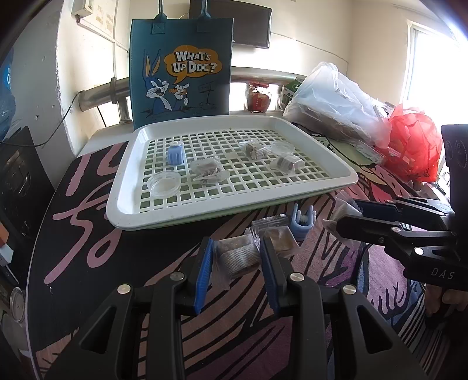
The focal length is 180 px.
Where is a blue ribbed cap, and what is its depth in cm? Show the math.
Position in the image: (175, 154)
Edge pixels: (166, 155), (184, 152)
Size in pixels = sqrt((184 - 166)**2 + (155 - 152)**2) = 18 px
True size ~ 2.4 cm
Depth = focal length * true size / size in pixels = 180 * 2.4 / 18 = 24.0 cm
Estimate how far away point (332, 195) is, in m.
0.23
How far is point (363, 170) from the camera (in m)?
0.30
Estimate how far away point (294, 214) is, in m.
0.17
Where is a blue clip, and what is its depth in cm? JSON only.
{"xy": [303, 224], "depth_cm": 17.5}
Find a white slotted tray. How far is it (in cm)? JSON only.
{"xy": [123, 187], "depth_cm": 16.7}
